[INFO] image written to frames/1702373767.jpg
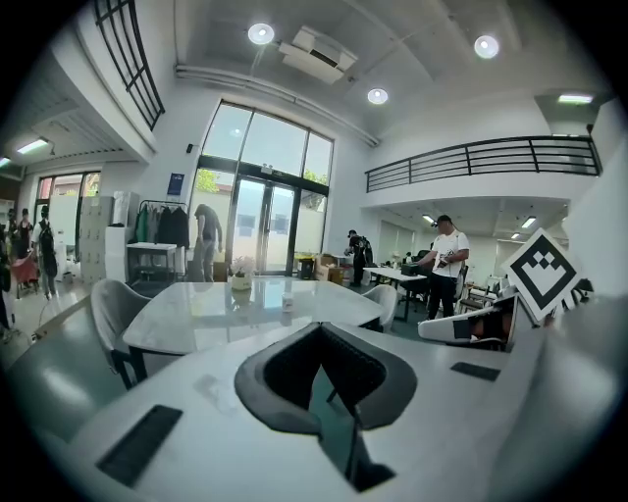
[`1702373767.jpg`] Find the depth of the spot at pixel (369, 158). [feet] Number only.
15.1

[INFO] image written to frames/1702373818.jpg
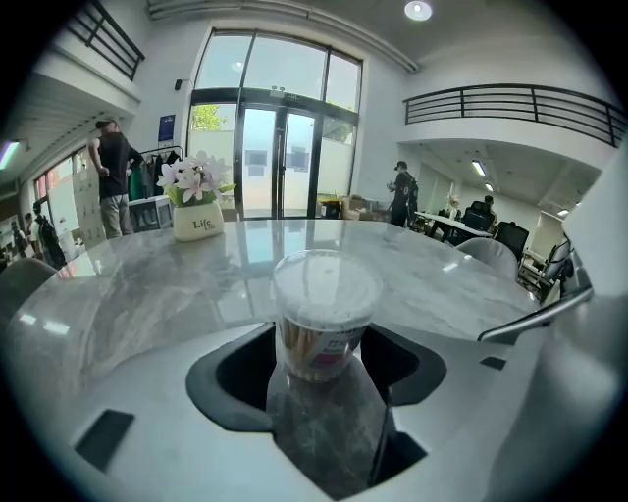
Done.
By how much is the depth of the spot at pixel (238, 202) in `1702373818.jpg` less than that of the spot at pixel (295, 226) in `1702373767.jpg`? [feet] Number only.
4.1

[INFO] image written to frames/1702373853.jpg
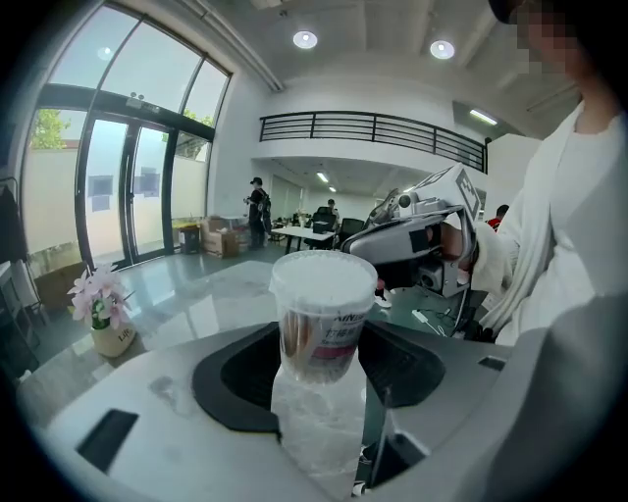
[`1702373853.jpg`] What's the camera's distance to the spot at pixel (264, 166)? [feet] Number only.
13.5

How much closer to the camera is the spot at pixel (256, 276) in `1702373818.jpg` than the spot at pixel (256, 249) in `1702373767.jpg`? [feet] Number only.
10.6

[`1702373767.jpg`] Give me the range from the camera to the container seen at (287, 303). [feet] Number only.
2.0

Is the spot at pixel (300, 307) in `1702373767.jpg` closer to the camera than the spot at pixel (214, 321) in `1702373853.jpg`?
No

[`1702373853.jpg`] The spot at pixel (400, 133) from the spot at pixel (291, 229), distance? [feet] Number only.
11.3

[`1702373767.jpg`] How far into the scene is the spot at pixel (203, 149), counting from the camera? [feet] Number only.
8.1

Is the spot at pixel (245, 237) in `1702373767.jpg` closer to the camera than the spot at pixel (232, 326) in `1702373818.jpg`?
No

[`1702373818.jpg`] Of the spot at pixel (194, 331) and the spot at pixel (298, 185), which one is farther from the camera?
spot at pixel (298, 185)

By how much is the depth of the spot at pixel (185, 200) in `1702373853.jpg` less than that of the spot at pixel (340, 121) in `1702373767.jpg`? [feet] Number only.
3.8

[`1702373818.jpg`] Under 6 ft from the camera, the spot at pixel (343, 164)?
No

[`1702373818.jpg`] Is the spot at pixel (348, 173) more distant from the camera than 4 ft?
Yes

